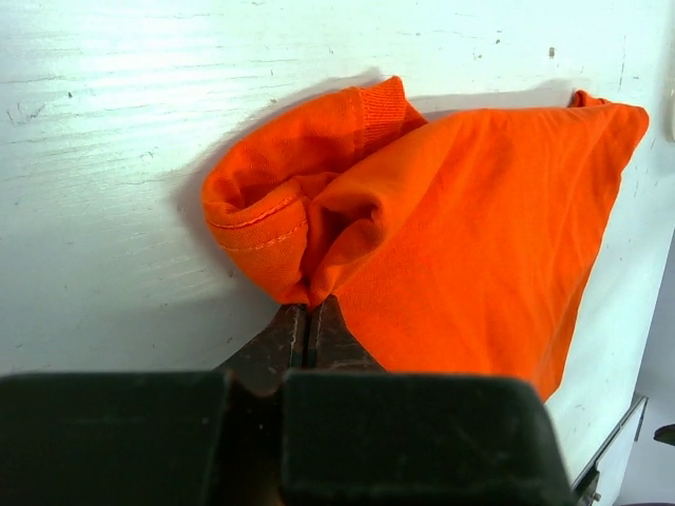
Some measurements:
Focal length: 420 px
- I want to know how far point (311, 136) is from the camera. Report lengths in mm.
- 132 millimeters
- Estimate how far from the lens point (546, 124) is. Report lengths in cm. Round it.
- 21 centimeters
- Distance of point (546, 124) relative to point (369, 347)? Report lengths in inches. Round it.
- 6 inches
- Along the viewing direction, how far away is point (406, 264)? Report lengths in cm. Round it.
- 17 centimeters
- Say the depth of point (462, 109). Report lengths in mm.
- 187 millimeters
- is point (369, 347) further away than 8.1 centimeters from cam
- yes
